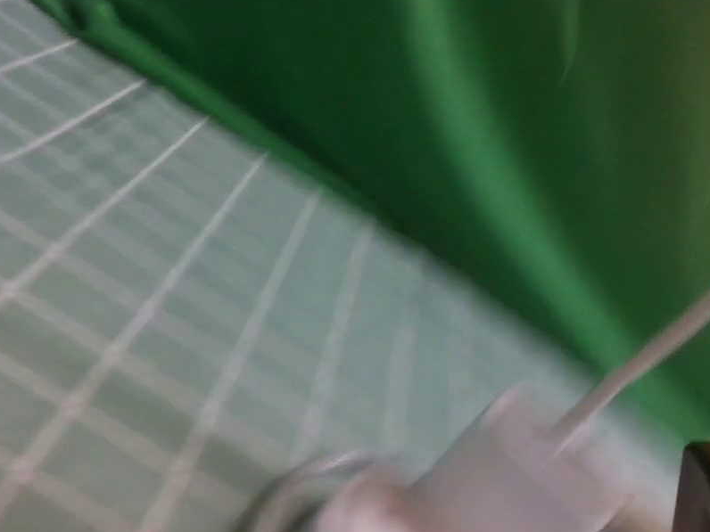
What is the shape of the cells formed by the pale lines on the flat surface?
Four-sided, like a grid

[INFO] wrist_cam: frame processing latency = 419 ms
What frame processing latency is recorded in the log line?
419 ms

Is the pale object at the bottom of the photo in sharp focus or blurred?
The pale object is blurred.

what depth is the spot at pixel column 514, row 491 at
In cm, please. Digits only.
32.3

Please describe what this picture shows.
The picture shows a tilted, blurred view of a grey-green surface with a grid of pale lines, a green fabric-like backdrop behind it, and a whitish object with a thin rod or cable-like part in the foreground.

